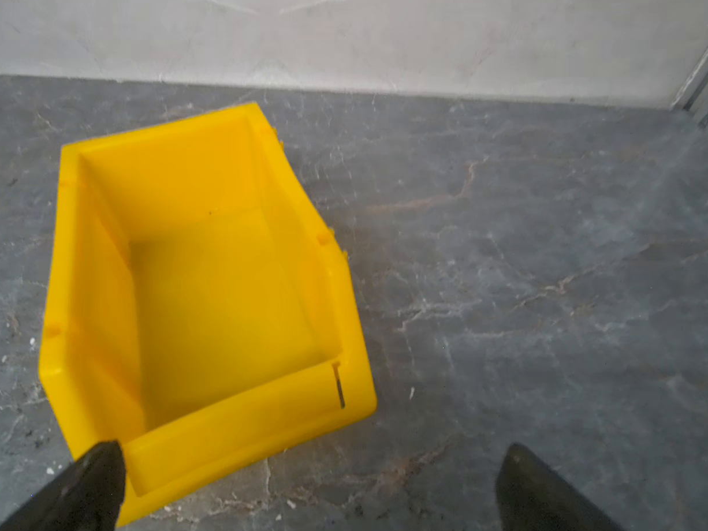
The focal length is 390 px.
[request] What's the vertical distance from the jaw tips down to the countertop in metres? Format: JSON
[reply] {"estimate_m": 0.106}
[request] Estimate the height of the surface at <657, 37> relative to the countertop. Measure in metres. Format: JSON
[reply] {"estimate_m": 0.044}
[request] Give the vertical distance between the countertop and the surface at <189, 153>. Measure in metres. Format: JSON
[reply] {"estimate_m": 0.063}
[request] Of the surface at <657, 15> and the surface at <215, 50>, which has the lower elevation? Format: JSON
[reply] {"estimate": "surface at <215, 50>"}
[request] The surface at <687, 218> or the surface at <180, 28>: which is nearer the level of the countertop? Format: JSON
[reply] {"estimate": "surface at <687, 218>"}
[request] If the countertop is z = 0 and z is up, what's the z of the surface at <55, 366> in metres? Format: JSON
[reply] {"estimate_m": 0.079}
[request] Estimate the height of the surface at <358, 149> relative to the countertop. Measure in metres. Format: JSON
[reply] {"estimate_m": 0.000}
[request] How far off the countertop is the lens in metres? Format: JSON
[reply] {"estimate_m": 0.209}
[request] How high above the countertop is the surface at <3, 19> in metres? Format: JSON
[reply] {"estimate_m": 0.045}
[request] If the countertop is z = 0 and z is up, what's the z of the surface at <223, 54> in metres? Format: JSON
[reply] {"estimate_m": 0.015}
